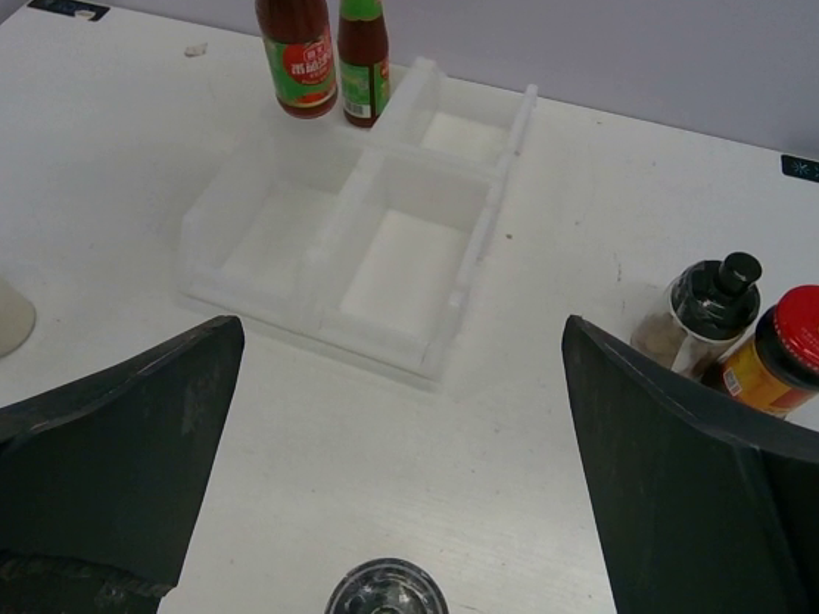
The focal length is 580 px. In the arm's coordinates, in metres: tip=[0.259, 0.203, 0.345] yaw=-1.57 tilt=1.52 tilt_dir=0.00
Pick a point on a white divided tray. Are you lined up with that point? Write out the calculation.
White divided tray: at (341, 234)
Spot straight below the gripper: (416, 561)
Gap right in the picture ≈ -0.064 m
Gap up in the picture ≈ 0.229 m
Picture right, in the arm's axes = (cos(yaw), sin(yaw)) = (cos(-1.57), sin(-1.57)) = (0.001, -1.000)
Picture up, in the arm's axes = (-sin(yaw), cos(yaw)) = (1.000, 0.001)
Move = gap right × picture right + gap up × picture up = -0.064 × (0.001, -1.000) + 0.229 × (1.000, 0.001) = (0.229, 0.064) m
Goal = tip + move = (0.259, 0.203) + (0.229, 0.064) = (0.488, 0.267) m
Length of the move = √(0.229² + 0.064²) = 0.238 m
Lined up (within 0.02 m)? 0.238 ≥ 0.02, so no
